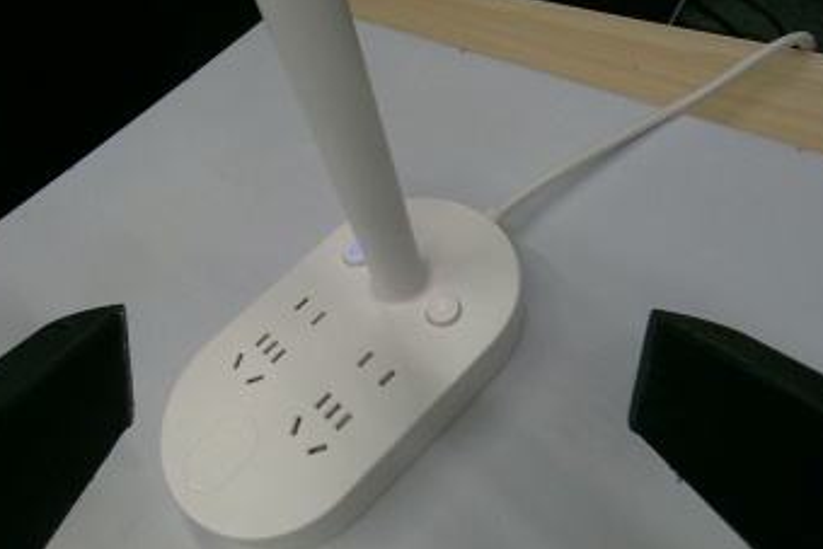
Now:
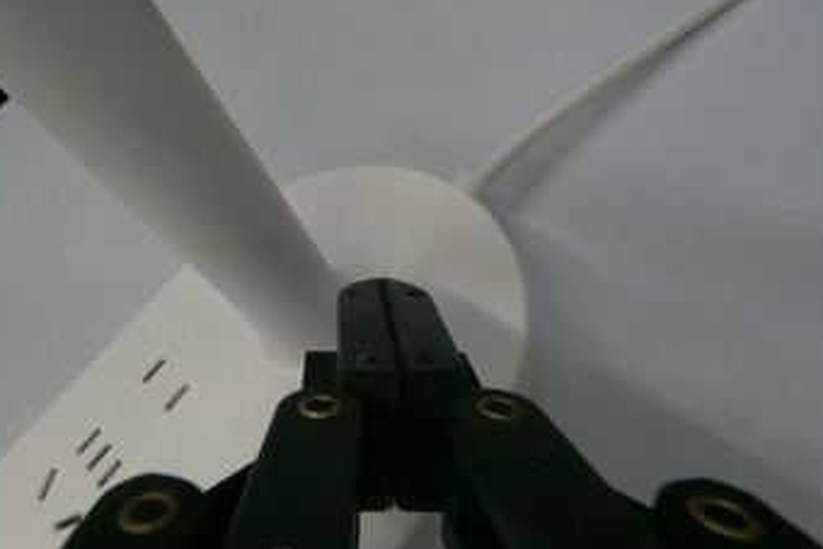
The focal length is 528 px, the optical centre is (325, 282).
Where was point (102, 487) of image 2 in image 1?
[275, 362]
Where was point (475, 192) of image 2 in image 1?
[497, 220]
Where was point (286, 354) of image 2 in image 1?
[388, 298]
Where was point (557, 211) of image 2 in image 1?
[545, 238]
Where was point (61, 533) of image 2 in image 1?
[251, 385]
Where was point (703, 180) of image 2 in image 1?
[631, 229]
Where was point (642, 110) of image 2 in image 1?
[604, 182]
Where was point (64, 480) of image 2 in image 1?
[249, 358]
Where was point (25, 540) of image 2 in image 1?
[228, 388]
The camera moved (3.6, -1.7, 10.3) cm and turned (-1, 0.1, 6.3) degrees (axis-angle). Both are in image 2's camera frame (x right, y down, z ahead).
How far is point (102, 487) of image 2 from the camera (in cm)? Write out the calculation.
Match in image 1: (275, 362)
Lens distortion: small
With the camera's turn undone = (275, 362) rotated by (1, -0.1, -6.3) degrees = (283, 358)
Parallax in x = 283 - 102 = 181 px
Pixels from centre = 283 - 325 = -42 px
Depth = (focal length * move right - pixels from centre * move ahead) / parallax = (528 * 3.6 - (-42) * 10.3) / 181 = (1900.8 - (-432.6)) / 181 = 2333.4 / 181 = 12.9 cm
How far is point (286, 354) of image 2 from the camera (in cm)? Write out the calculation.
Match in image 1: (388, 298)
Lens distortion: small
With the camera's turn undone = (388, 298) rotated by (1, -0.1, -6.3) degrees = (388, 282)
Parallax in x = 388 - 286 = 102 px
Pixels from centre = 388 - 325 = 63 px
Depth = (focal length * move right - pixels from centre * move ahead) / parallax = (528 * 3.6 - 63 * 10.3) / 102 = (1900.8 - 648.9) / 102 = 1251.9 / 102 = 12.3 cm
